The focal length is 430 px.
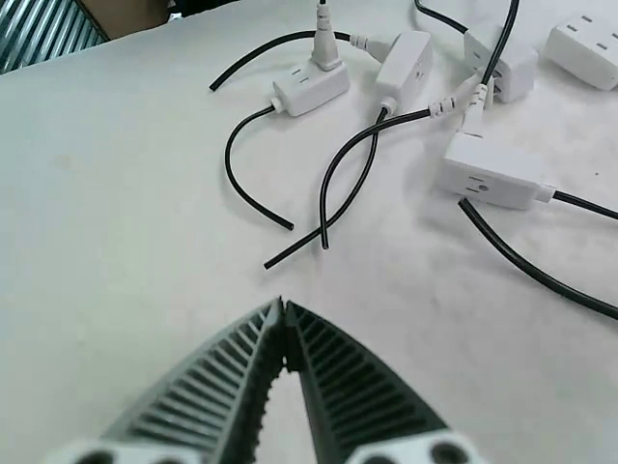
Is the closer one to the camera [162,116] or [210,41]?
[162,116]

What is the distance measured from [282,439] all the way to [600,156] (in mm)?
220

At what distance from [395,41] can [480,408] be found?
22.1 cm

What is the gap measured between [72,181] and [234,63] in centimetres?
15.8

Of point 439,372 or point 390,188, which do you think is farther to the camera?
point 390,188

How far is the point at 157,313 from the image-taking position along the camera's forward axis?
251 millimetres

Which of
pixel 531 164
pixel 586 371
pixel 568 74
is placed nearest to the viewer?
pixel 586 371

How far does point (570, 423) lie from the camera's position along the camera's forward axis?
6.90 inches

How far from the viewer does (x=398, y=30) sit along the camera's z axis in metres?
0.335

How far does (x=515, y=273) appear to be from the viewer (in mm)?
213

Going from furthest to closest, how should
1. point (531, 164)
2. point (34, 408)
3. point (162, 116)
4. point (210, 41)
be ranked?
point (210, 41) > point (162, 116) > point (34, 408) > point (531, 164)

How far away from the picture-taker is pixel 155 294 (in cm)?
25.9

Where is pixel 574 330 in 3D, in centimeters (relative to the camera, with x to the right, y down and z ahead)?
(11.7, 4.3, 19.3)

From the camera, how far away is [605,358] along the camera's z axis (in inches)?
7.27

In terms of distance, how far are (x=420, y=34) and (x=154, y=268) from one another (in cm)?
22.3

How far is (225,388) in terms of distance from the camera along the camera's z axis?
93 mm

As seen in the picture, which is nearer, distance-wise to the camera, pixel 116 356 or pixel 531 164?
pixel 531 164

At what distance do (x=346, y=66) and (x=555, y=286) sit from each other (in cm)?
19.0

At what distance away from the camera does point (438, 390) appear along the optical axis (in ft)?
0.636

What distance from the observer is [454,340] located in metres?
0.203

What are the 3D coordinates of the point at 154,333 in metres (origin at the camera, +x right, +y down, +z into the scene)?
(-0.087, 0.057, 0.245)

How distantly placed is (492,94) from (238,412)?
243 millimetres

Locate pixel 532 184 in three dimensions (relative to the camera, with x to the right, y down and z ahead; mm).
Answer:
(107, -23, 210)
